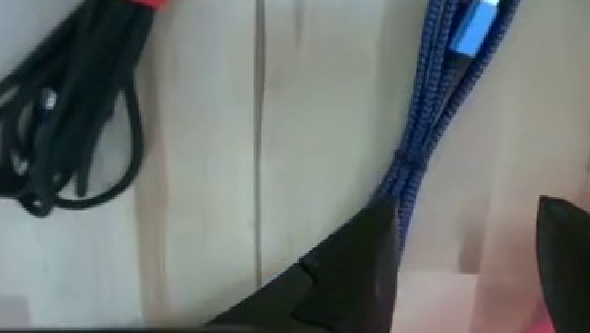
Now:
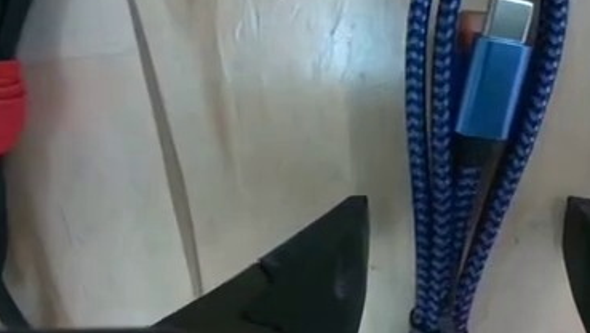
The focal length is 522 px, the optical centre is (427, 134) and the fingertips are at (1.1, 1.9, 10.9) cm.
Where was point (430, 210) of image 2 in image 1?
[424, 89]
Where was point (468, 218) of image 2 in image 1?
[443, 98]
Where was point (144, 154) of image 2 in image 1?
[243, 22]
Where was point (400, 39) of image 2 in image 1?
out of view
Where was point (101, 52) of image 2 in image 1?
out of view
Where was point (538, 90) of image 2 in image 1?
[497, 34]
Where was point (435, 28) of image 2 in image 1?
out of view
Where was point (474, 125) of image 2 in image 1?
[459, 46]
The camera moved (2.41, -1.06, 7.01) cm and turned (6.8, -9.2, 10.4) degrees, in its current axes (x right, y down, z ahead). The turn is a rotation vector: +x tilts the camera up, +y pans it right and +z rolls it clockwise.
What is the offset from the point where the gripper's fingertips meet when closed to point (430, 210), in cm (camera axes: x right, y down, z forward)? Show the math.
In image 1: (424, 89)
Lens distortion: small
Without the rotation = (424, 89) rotated by (-6.8, 9.2, -10.4) degrees = (505, 144)
Parallax in x = 505 − 430 = 75 px
Pixels from centre = 505 − 427 = 78 px
Depth = (focal length × move right − pixels from centre × move ahead) / parallax = (522 × 2.41 − 78 × 7.01) / 75 = (1258.02 − 546.78) / 75 = 711.24 / 75 = 9.5 cm
Right of the camera = (x − centre x) × depth / focal length = (430 − 427) × 9.5 / 522 = 0.1 cm
Down from the camera = (y − centre y) × depth / focal length = (210 − 134) × 9.5 / 522 = 1.4 cm
Offset = (right, down, depth) − fingertips = (0.1, 1.4, 9.5) − (1.1, 1.9, 10.9) = (-1.0, -0.5, -1.4) cm
Between the fingers? yes
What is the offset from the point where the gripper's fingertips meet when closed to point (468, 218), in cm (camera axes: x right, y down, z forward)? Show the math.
In image 1: (443, 98)
Lens distortion: small
Without the rotation = (443, 98) rotated by (-6.8, 9.2, -10.4) degrees = (526, 150)
Parallax in y = 150 − 218 = -68 px
Pixels from centre = 150 − 134 = 16 px
Depth = (focal length × move down − pixels from centre × move ahead) / parallax = (522 × (-1.06) − 16 × 7.01) / (-68) = (-553.32 − 112.16) / (-68) = -665.48 / (-68) = 9.8 cm
Right of the camera = (x − centre x) × depth / focal length = (468 − 427) × 9.8 / 522 = 0.8 cm
Down from the camera = (y − centre y) × depth / focal length = (218 − 134) × 9.8 / 522 = 1.6 cm
Offset = (right, down, depth) − fingertips = (0.8, 1.6, 9.8) − (1.1, 1.9, 10.9) = (-0.3, -0.3, -1.1) cm
Between the fingers? yes
